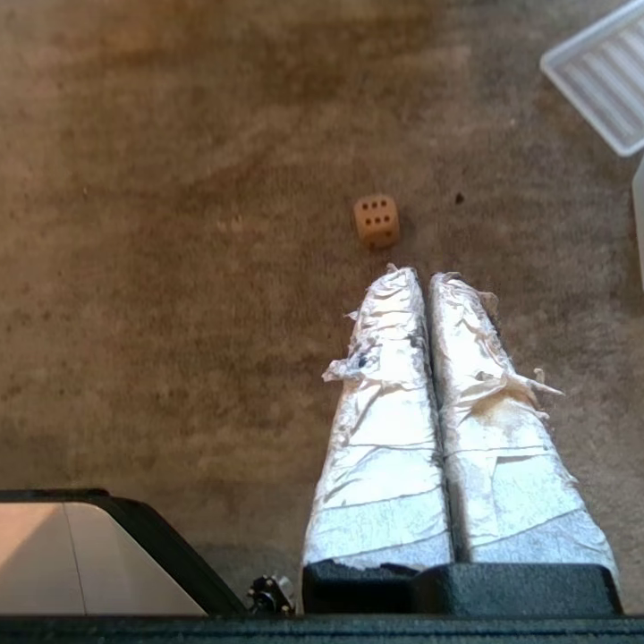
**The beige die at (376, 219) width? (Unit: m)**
0.055 metres

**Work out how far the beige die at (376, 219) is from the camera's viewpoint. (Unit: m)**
0.704 metres

